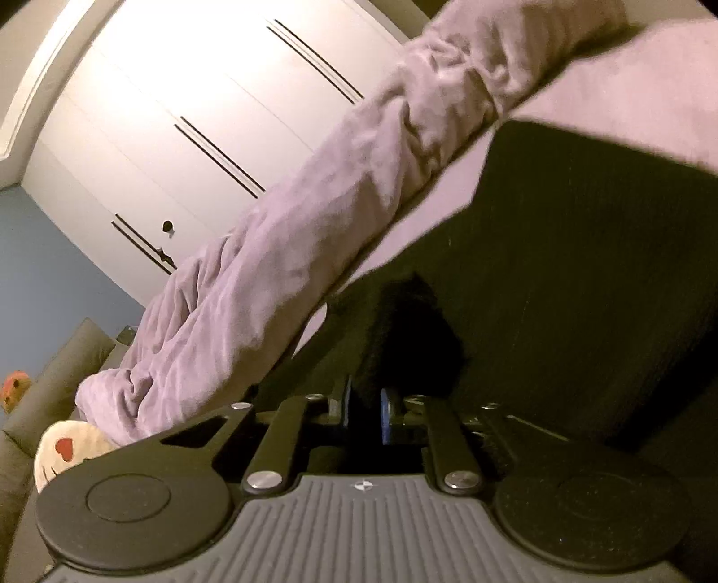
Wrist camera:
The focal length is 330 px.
Operator: depth of point (496, 321)
Use a full sentence.
Robot: From the look of it, point (496, 321) is 16.7 centimetres from the camera.
Operator: what is distance of point (503, 133) to the camera
Use a full sentence.
Robot: Point (503, 133) appears at a camera distance of 20.2 centimetres.
Operator: How much distance separates the camera from point (278, 33)? Use a full sentence.
Robot: Point (278, 33) is at a depth of 139.3 centimetres.
Operator: Compute the depth of point (457, 285) in camera coordinates. Use a full sentence.
Robot: The camera depth at point (457, 285) is 21.0 centimetres.
Operator: Is point (93, 407) or is point (621, 404) the farther one from the camera? Use a full sentence.
Robot: Comparing point (621, 404) and point (93, 407), the more distant object is point (93, 407).
Operator: Give the depth of point (199, 192) relative to the camera. Use a full sentence.
Robot: Looking through the camera, point (199, 192) is about 178.2 centimetres away.
Operator: Give the 3D distance separating point (93, 407) and point (621, 404). Use a full sentence.
Robot: From point (93, 407) to point (621, 404) it is 81.7 centimetres.
Operator: How long would a straight line from point (457, 285) to point (278, 33) be? Tell me briefly.
Robot: Straight-line distance, point (457, 285) to point (278, 33): 200.6 centimetres.
